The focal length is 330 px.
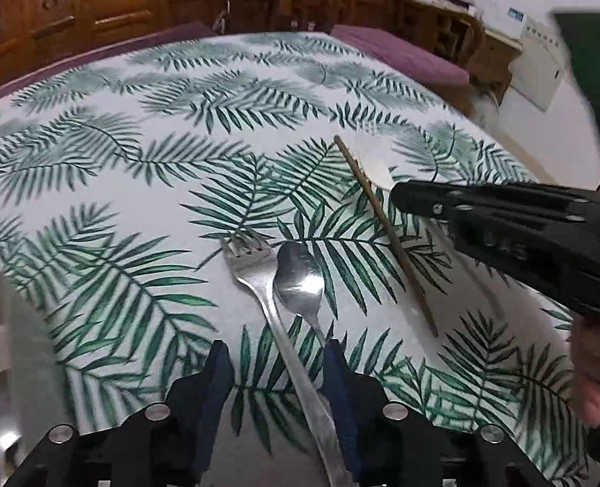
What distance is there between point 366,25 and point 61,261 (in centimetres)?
157.0

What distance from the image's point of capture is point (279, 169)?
27.0 cm

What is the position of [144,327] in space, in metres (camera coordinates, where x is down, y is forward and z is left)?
(0.046, 0.166, 0.087)

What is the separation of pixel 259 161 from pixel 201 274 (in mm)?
122

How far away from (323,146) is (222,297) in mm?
183

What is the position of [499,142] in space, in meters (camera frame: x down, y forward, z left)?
(-0.583, 1.551, -1.124)

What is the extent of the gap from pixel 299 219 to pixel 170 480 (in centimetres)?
19.3

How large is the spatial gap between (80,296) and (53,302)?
22mm

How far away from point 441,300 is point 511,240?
0.375 feet

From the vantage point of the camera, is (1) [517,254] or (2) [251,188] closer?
(1) [517,254]

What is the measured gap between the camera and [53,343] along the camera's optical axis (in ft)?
0.480

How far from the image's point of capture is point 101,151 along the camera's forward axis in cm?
26.5

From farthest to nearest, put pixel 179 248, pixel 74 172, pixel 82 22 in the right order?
pixel 82 22 > pixel 74 172 > pixel 179 248

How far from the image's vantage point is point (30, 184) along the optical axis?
8.96 inches

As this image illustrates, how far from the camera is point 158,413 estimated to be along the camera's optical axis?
73mm

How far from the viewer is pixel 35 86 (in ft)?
1.253

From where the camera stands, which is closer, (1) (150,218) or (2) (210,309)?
(2) (210,309)

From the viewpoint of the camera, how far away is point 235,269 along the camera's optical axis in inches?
7.68

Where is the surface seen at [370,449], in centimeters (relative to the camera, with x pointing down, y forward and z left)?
(5.0, 6.9, -1.8)

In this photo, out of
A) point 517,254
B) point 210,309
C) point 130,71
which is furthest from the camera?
point 130,71

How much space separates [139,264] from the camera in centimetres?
19.2

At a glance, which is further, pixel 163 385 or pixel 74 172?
pixel 74 172

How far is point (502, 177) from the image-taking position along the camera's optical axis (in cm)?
33.4
